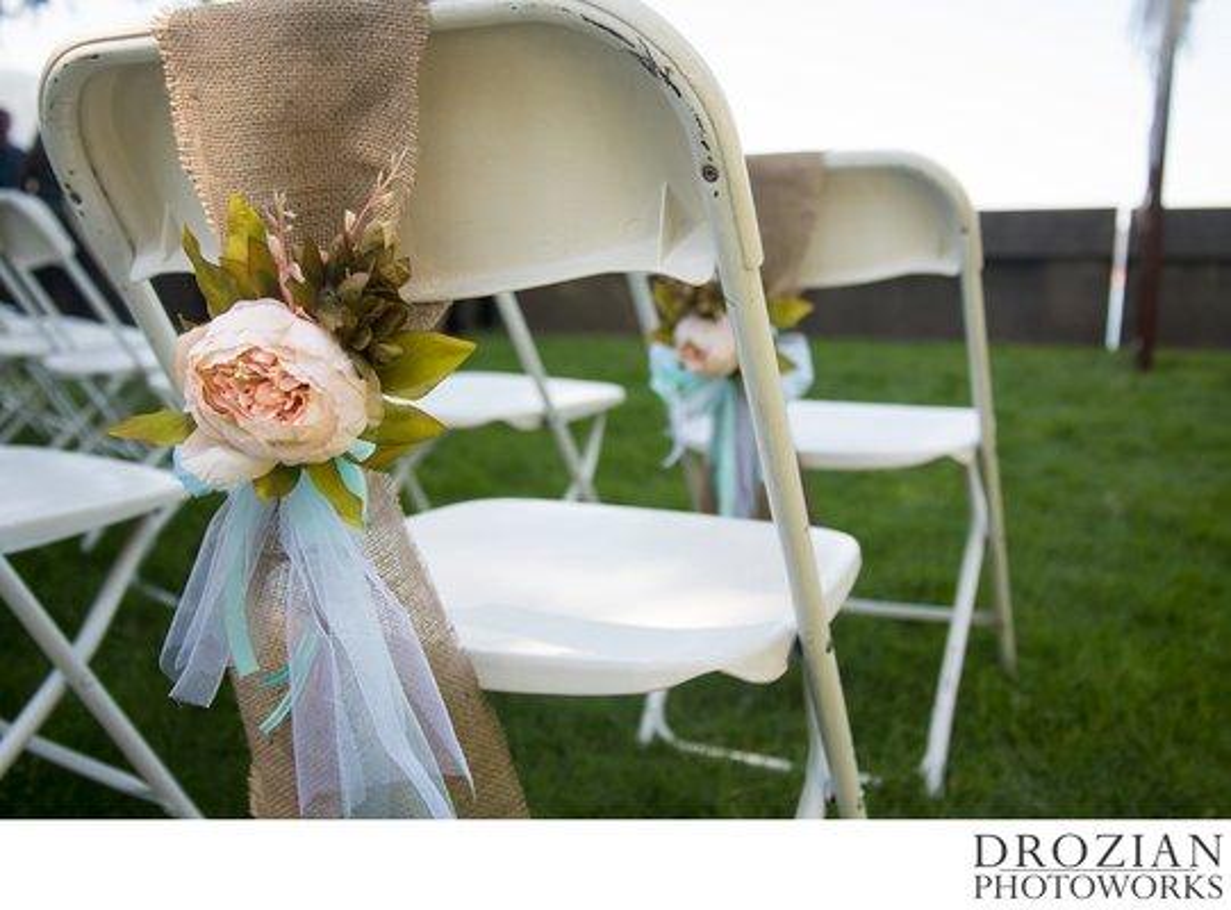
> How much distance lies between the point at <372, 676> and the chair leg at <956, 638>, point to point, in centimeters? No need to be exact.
106 centimeters
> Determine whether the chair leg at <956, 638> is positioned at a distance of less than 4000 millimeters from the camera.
yes
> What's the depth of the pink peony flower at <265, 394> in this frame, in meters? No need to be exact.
1.17 meters
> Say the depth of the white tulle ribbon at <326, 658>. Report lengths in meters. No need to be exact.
1.26 meters
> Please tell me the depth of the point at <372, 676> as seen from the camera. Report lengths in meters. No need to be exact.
1.24 meters
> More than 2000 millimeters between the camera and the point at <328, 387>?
no
